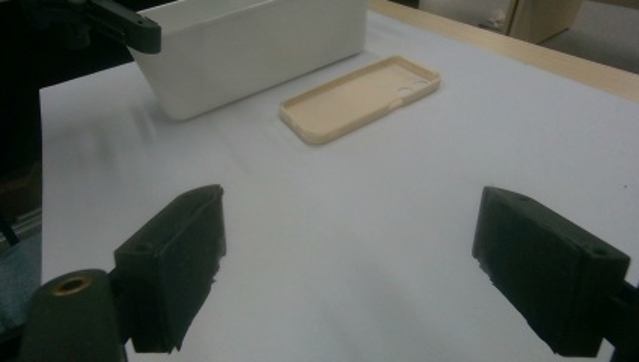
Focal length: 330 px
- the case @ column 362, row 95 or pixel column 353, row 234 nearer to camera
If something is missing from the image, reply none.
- Pixel column 353, row 234.
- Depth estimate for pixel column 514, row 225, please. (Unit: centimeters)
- 8.0cm.
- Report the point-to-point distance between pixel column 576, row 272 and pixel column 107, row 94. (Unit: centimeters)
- 50.9cm.
